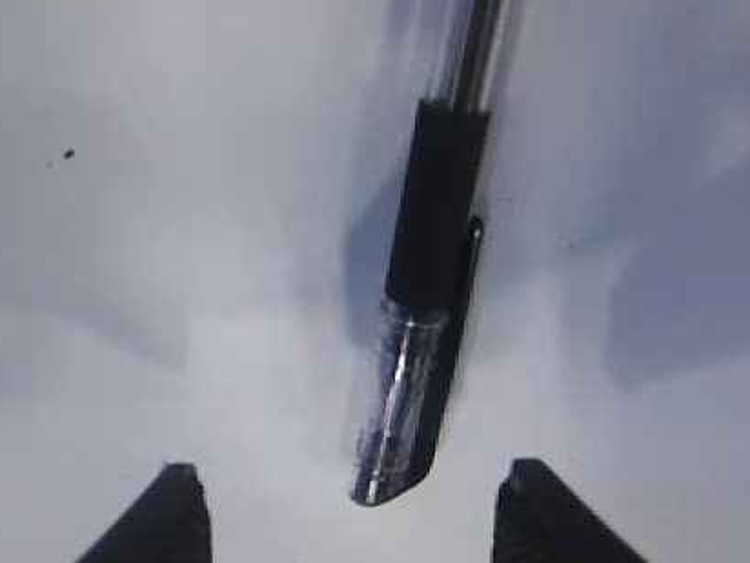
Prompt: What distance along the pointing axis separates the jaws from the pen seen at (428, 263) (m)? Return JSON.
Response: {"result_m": 0.021}

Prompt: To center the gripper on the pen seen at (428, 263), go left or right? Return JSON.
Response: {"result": "right"}

